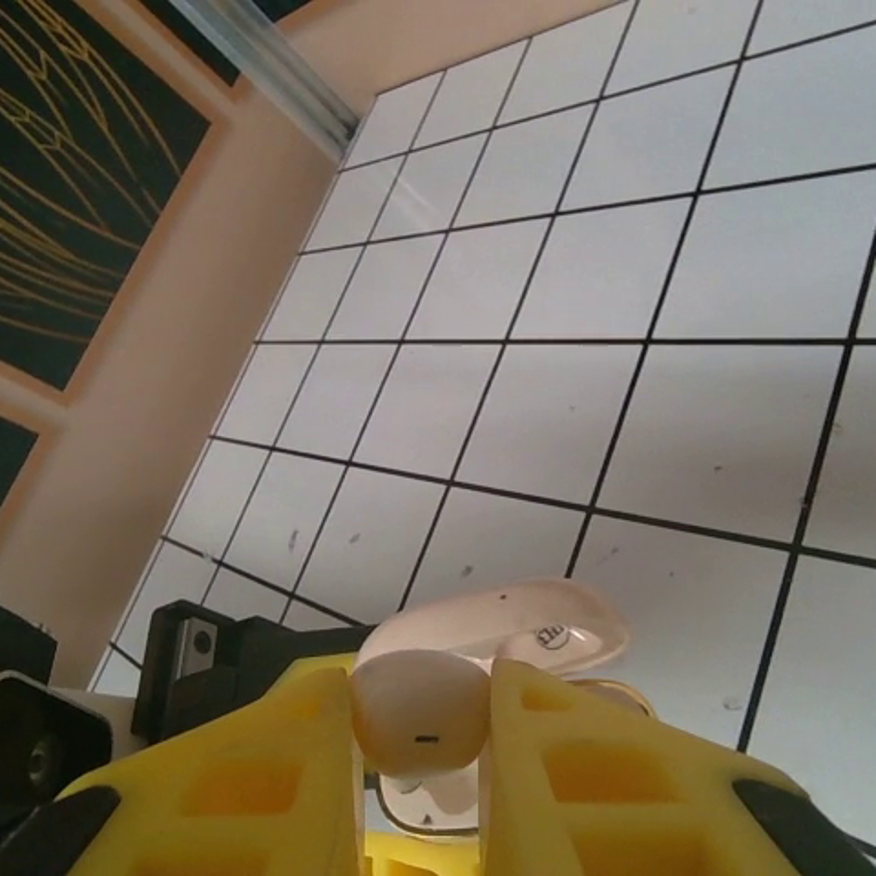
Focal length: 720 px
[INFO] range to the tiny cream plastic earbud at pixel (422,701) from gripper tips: 0.4 inches.
